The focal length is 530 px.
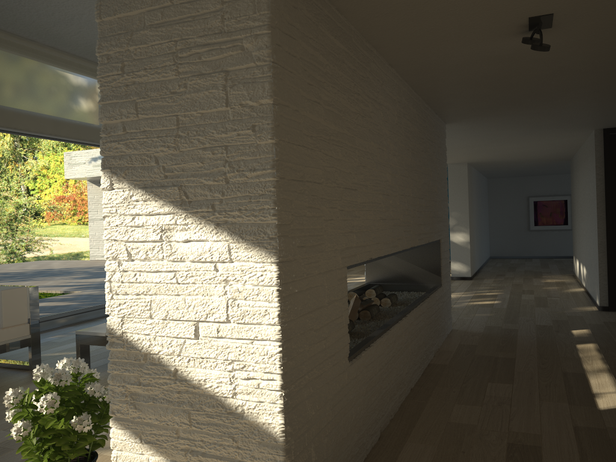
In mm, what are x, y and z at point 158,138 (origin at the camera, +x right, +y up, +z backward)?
(-505, 289, -1801)

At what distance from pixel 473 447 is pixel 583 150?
5571mm

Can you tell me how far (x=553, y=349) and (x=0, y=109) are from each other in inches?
215

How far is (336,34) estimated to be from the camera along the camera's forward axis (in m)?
2.19

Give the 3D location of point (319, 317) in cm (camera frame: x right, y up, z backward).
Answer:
(4, -34, -193)

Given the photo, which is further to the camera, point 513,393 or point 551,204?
point 551,204

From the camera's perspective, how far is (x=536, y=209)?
12.6 m

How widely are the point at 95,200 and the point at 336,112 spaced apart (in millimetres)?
4995

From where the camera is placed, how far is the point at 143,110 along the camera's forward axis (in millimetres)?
1822

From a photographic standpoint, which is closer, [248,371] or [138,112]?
[248,371]

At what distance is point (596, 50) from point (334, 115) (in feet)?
5.66

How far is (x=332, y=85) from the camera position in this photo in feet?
7.00

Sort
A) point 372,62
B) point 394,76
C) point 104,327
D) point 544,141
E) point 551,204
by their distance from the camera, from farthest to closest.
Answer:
1. point 551,204
2. point 544,141
3. point 104,327
4. point 394,76
5. point 372,62

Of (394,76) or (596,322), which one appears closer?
(394,76)

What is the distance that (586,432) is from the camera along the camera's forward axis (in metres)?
2.61

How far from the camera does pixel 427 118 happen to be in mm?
4132

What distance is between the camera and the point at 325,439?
196 cm

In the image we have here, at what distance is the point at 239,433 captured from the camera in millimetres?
1704

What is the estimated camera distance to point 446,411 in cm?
295

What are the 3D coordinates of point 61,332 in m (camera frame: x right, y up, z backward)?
(-2.57, -1.13, -5.55)

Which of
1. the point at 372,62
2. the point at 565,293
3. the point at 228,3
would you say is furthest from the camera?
the point at 565,293

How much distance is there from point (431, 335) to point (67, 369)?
2.70 metres

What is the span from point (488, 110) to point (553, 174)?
8.72 m
